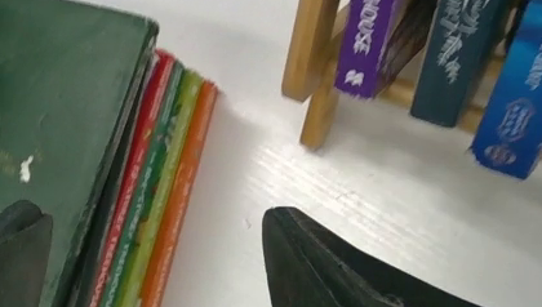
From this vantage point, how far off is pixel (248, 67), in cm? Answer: 42.6
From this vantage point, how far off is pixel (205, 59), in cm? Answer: 43.5
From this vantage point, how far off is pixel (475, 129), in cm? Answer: 27.8
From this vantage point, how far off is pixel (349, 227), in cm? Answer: 39.0
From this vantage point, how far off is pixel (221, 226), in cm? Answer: 40.5
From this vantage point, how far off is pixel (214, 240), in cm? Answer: 40.4
